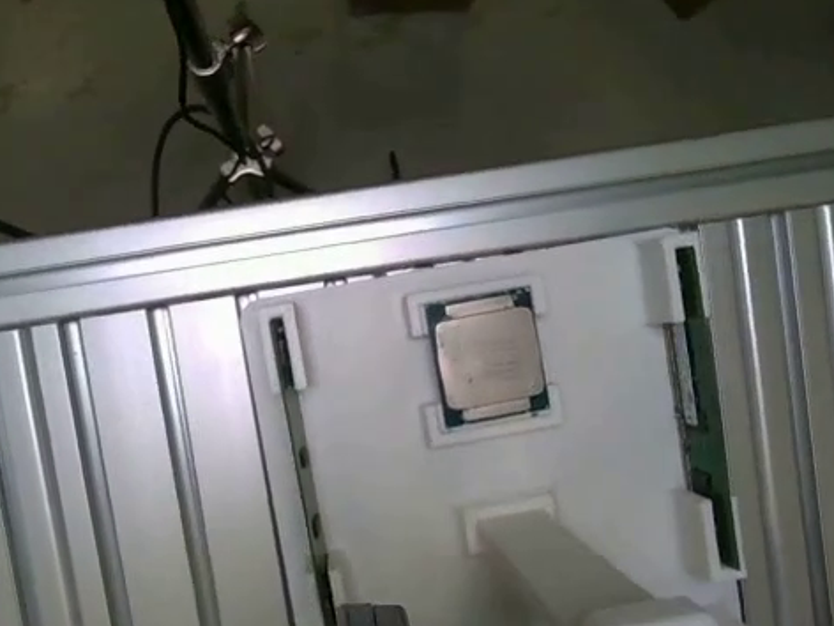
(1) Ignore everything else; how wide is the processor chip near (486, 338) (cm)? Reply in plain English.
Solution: The span of the processor chip near (486, 338) from edge to edge is 4.4 centimeters.
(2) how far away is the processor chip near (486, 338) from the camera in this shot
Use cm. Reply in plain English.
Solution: In this image, the depth of the processor chip near (486, 338) is roughly 28.9 centimeters.
